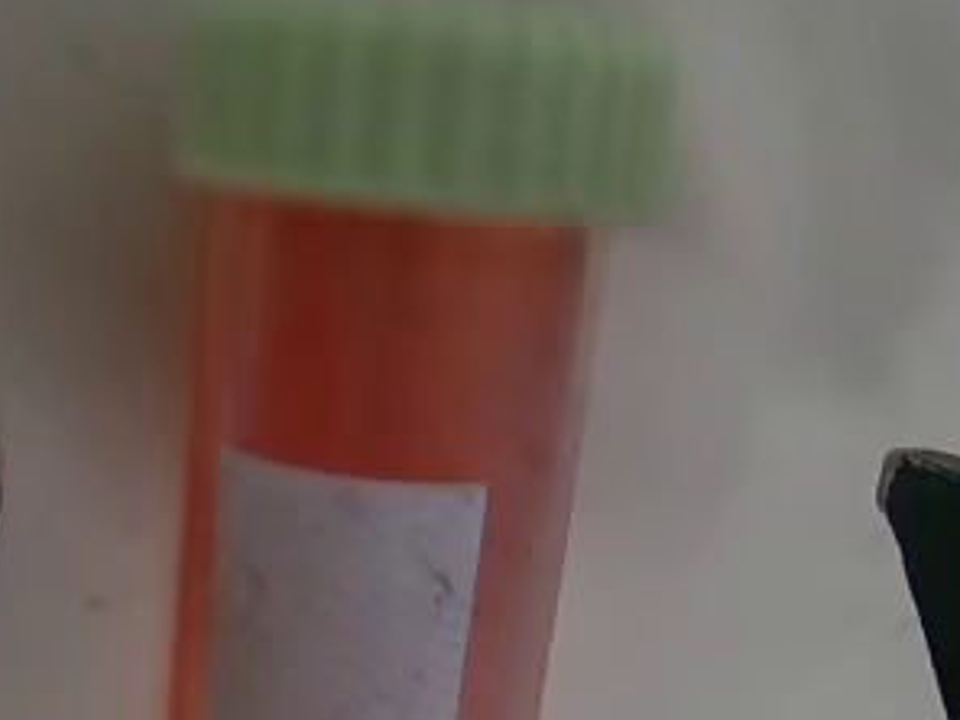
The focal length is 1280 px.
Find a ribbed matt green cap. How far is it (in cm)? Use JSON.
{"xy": [394, 105], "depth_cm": 7.8}
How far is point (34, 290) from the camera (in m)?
0.10
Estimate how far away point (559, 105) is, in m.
0.08
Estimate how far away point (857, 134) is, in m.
0.11
